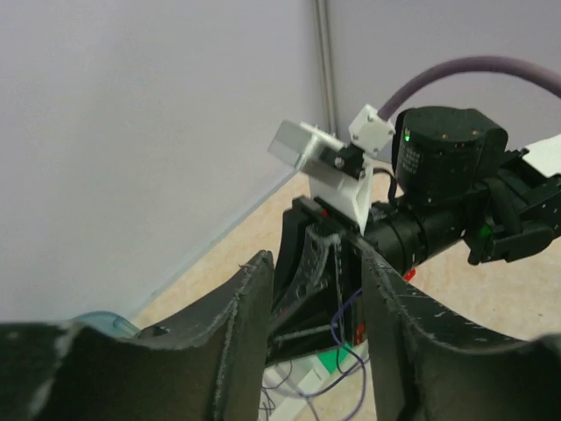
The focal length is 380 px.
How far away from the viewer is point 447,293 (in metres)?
0.65

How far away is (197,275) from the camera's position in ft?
2.61

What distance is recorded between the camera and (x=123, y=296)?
748 millimetres

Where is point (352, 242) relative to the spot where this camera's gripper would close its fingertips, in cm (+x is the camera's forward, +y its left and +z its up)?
(8.2, -3.0, 0.0)

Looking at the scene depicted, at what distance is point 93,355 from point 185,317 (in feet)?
0.17

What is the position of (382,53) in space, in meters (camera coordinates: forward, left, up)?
(0.877, -0.243, 0.374)

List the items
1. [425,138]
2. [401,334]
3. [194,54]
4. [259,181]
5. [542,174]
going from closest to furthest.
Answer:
[401,334], [425,138], [542,174], [194,54], [259,181]

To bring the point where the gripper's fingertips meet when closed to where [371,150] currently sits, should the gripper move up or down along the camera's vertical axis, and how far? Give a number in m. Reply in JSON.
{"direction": "up", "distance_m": 0.053}

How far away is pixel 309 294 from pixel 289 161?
0.09 metres

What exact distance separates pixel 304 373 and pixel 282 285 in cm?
37.8

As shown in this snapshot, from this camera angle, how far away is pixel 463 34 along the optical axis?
735mm

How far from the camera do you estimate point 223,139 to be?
0.81m

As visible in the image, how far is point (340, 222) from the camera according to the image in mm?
241

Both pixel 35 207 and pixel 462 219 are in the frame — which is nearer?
pixel 462 219

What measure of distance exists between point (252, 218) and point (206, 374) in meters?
0.85

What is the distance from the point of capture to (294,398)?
52.6cm

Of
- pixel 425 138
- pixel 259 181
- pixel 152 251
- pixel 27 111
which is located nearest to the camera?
pixel 425 138

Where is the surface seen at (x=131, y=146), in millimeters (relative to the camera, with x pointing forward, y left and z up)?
(667, 250, 108)

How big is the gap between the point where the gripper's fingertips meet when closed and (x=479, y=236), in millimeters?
196

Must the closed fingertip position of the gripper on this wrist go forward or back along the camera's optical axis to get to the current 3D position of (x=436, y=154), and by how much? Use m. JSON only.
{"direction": "forward", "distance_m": 0.091}

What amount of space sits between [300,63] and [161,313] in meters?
0.65

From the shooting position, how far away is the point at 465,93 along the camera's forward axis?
2.634ft

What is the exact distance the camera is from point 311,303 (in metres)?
0.25

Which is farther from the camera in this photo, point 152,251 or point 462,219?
point 152,251

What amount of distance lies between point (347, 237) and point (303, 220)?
0.107ft

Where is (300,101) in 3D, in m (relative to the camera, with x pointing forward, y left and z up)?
(0.968, -0.052, 0.279)

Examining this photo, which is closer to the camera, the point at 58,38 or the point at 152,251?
the point at 58,38
